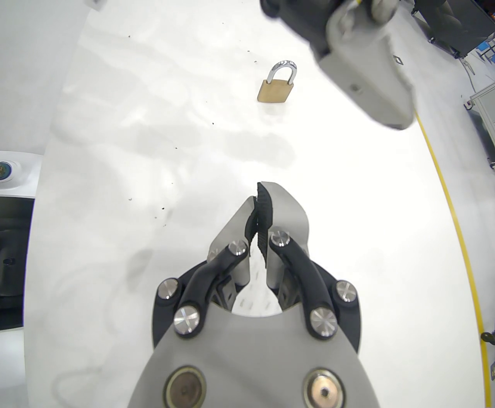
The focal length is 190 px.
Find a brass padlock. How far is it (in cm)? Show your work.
Location: (273, 91)
Endpoints: (268, 102), (289, 60)
Apparent size = √((289 − 268)² + (102 − 60)²) = 47 px
True size ≈ 6.0 cm
Depth = focal length × true size / apparent size = 190 × 6.0 / 47 = 24.3 cm
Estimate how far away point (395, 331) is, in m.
0.218
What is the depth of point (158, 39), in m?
0.265
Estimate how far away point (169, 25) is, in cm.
27.9
